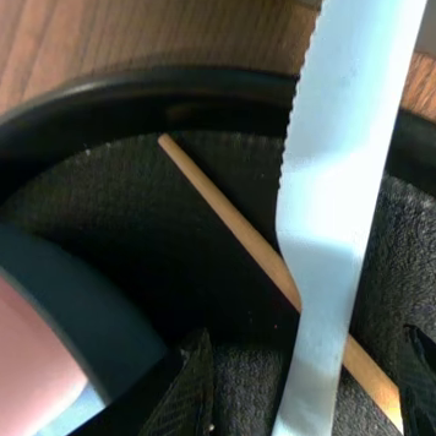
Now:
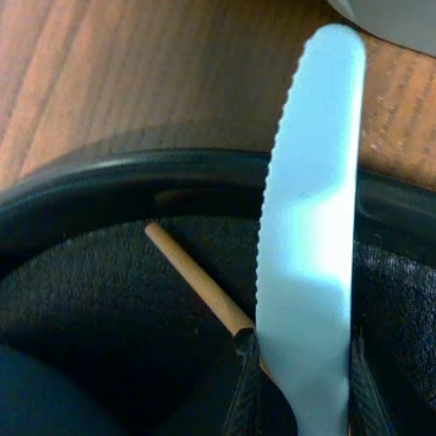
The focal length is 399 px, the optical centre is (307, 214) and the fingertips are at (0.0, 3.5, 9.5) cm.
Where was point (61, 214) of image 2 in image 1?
[80, 124]
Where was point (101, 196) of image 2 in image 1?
[116, 107]
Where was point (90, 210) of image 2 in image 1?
[106, 120]
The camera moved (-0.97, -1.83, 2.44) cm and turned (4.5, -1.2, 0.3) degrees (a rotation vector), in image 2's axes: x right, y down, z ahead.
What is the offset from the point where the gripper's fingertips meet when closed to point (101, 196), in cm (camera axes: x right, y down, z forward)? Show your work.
Match in image 1: (116, 107)
Lens distortion: small
Corrected for the turn = (116, 107) rotated by (-4.5, 1.2, -0.3) degrees = (129, 142)
Disparity in y = 142 - 196 = -54 px
Pixels from centre = 142 - 214 = -72 px
Depth = (focal length * move down - pixels from centre * move ahead) / disparity = (399 * (-1.83) - (-72) * 2.44) / (-54) = (-730.17 - (-175.68)) / (-54) = -554.49 / (-54) = 10.3 cm
Right of the camera = (x - centre x) * depth / focal length = (101 - 307) * 10.3 / 399 = -5.3 cm
Down from the camera = (y - centre y) * depth / focal length = (196 - 214) * 10.3 / 399 = -0.5 cm
Offset = (right, down, depth) - fingertips = (-5.3, -0.5, 10.3) - (0.0, 3.5, 9.5) = (-5.3, -4.0, 0.8) cm
Between the fingers? no
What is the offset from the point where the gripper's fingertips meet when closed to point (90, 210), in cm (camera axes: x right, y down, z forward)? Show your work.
Match in image 1: (106, 120)
Lens distortion: small
Corrected for the turn = (106, 120) rotated by (-4.5, 1.2, -0.3) degrees = (119, 154)
Disparity in y = 154 - 210 = -56 px
Pixels from centre = 154 - 214 = -60 px
Depth = (focal length * move down - pixels from centre * move ahead) / disparity = (399 * (-1.83) - (-60) * 2.44) / (-56) = (-730.17 - (-146.4)) / (-56) = -583.77 / (-56) = 10.4 cm
Right of the camera = (x - centre x) * depth / focal length = (90 - 307) * 10.4 / 399 = -5.7 cm
Down from the camera = (y - centre y) * depth / focal length = (210 - 214) * 10.4 / 399 = -0.1 cm
Offset = (right, down, depth) - fingertips = (-5.7, -0.1, 10.4) - (0.0, 3.5, 9.5) = (-5.7, -3.6, 0.9) cm
Between the fingers? no
